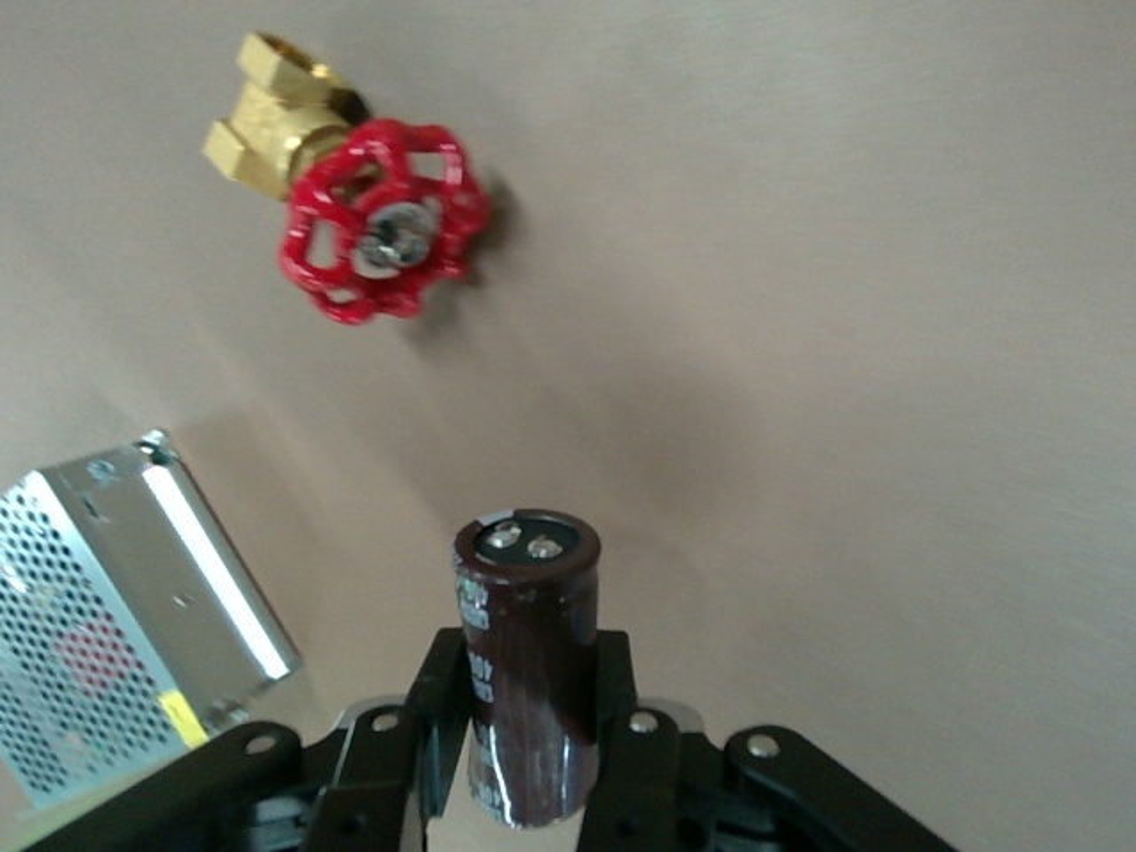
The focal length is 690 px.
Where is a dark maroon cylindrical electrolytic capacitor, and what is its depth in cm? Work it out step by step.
Location: (522, 560)
Edges: (471, 668), (593, 668)
Span in pixels = 593 − 471 = 122 px
Physical span ≈ 2.5 cm
Depth = focal length × physical span ÷ span in pixels = 690 × 2.5 ÷ 122 = 14.1 cm
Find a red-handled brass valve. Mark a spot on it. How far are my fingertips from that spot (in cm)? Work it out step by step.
Where the fingertips would meet: pixel (530, 693), depth ≈ 16.4 cm
Red-handled brass valve: pixel (403, 222), depth ≈ 15.2 cm
Forward = object depth − fingertip depth = 15.2 − 16.4 = -1.2 cm
Right of the fingertips ≈ -2.7 cm
Down from the fingertips ≈ -10.9 cm
Straight-line distance = √(forward² + right² + down²) = √((-1.2)² + (-2.7)² + (-10.9)²) = 11.3 cm
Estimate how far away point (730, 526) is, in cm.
18.0
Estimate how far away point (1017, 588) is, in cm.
16.1
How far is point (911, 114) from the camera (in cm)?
14.3
